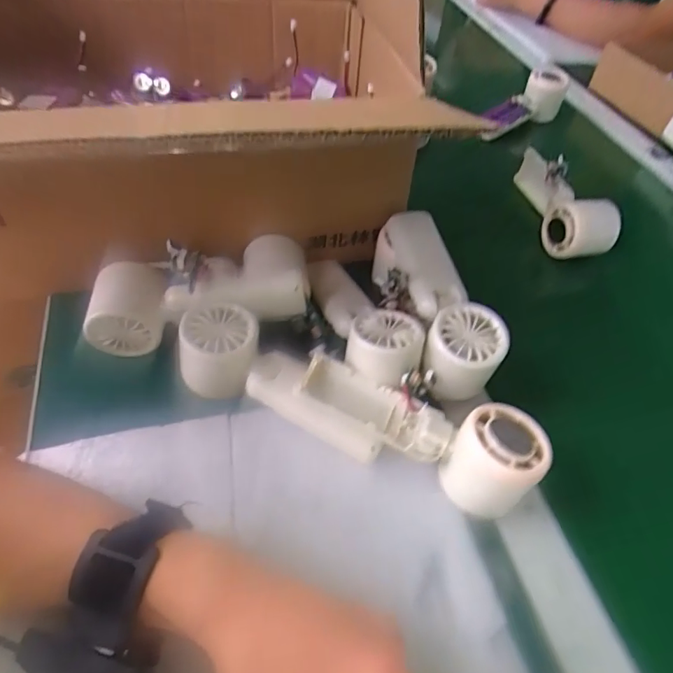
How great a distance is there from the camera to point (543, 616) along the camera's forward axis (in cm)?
30.0

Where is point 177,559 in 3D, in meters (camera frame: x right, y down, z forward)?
(-0.074, 0.104, 0.229)

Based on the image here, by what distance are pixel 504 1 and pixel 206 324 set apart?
3.566 ft

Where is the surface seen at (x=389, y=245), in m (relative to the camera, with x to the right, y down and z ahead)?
(0.047, -0.080, 0.434)

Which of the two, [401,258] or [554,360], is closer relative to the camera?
[401,258]

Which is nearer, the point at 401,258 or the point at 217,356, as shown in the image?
the point at 217,356

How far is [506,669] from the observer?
0.27 metres

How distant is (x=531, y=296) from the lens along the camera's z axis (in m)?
0.57

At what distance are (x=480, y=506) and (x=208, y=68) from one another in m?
0.64

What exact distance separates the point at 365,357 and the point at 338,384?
0.03 m

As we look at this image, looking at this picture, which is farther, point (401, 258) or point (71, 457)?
point (401, 258)

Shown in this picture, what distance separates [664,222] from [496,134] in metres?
0.26

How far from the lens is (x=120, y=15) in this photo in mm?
505

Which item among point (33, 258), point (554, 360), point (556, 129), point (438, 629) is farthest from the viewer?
point (556, 129)

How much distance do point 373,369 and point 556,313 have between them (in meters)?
0.31

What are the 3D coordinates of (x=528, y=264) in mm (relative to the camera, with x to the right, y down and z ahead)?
(223, -83, 573)

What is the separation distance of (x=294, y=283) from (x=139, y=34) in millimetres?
388

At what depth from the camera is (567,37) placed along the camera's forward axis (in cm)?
98.0

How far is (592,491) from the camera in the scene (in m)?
0.56

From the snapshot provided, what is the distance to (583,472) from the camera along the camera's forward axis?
55.8 centimetres

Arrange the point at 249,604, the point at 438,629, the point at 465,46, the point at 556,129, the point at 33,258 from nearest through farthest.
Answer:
the point at 249,604
the point at 438,629
the point at 33,258
the point at 556,129
the point at 465,46

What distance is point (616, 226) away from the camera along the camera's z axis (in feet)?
1.64

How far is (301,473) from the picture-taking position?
1.070 ft
